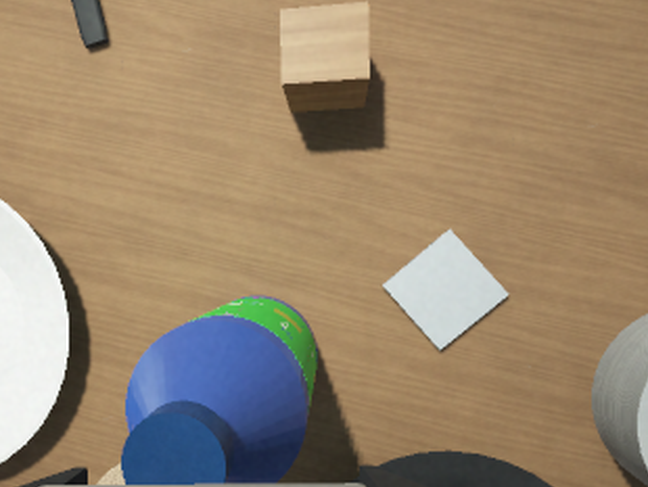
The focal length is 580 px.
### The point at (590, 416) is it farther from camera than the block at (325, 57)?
yes

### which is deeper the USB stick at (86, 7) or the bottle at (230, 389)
The USB stick.

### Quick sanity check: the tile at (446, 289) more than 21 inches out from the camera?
no

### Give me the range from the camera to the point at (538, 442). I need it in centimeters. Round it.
Depth: 33 centimeters.

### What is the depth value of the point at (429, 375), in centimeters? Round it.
Estimated at 33 centimeters.

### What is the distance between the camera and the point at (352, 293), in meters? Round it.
0.33 meters from the camera.

